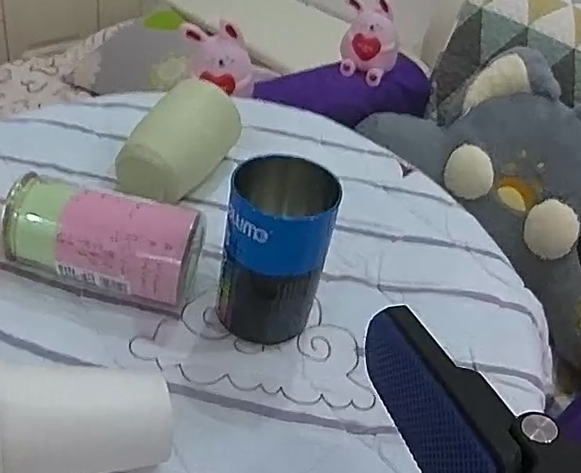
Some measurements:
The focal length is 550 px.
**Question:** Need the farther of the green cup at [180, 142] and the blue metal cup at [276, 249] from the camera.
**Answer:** the green cup

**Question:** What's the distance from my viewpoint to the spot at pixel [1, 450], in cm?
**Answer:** 21 centimeters

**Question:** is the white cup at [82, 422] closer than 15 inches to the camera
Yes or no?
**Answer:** yes

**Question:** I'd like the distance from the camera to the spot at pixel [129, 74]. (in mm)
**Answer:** 1275 millimeters

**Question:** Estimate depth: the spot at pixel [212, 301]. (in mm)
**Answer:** 386 millimeters

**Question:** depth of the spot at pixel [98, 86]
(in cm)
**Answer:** 134 centimeters

